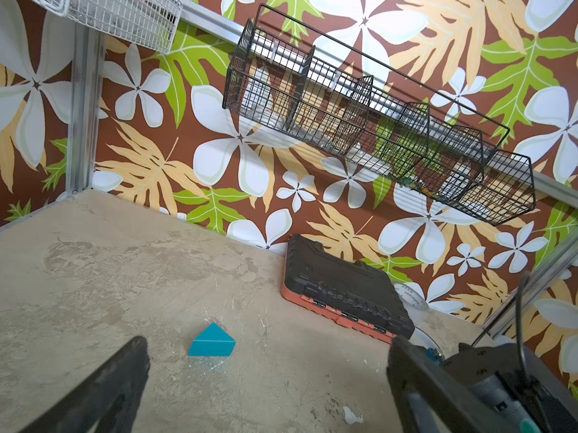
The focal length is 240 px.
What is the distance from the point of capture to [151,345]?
0.302 m

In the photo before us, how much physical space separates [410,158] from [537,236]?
0.456 meters

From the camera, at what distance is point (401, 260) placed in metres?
0.704

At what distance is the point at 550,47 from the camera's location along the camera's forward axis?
20.37 inches

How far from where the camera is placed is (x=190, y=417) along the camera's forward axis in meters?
0.261

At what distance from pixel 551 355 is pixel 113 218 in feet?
3.585

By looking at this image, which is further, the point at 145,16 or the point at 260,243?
the point at 260,243

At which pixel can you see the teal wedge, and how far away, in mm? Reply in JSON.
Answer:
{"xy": [212, 341], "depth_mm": 314}

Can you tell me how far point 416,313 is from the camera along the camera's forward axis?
0.602m

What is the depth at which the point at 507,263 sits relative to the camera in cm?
73.0

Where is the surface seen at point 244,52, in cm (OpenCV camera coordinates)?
(-8.0, -27.0, 41.8)

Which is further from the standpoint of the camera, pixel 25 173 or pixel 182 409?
pixel 25 173

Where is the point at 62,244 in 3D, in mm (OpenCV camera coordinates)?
(-367, 43, 362)

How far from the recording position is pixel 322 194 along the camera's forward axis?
61.1 centimetres

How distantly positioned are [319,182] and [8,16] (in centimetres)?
57.5

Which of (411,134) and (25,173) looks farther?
(411,134)

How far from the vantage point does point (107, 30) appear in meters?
0.269

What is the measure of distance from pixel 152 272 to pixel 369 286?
0.439 meters
